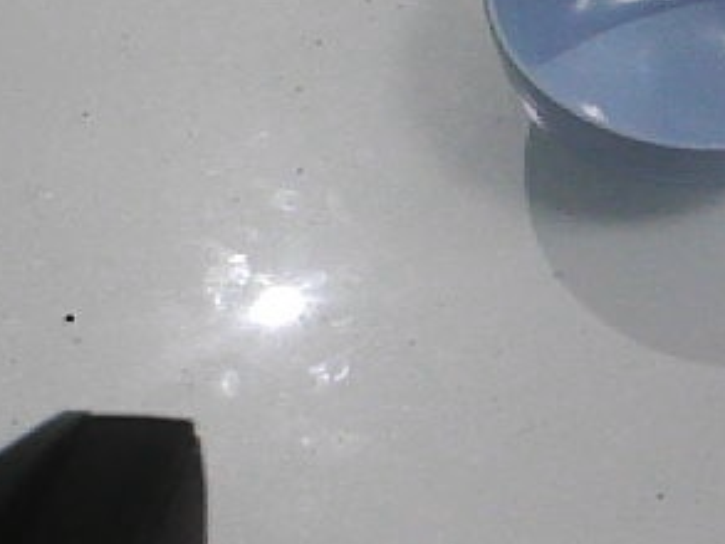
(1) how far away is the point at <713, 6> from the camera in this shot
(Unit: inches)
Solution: 17.2 inches
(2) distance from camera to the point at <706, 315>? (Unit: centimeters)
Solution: 38.0 centimeters
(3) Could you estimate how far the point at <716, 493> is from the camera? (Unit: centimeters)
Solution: 34.9 centimeters
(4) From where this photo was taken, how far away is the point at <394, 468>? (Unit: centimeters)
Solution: 36.3 centimeters
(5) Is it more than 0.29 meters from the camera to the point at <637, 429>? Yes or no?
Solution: Yes
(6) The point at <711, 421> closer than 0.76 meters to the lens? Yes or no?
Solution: Yes
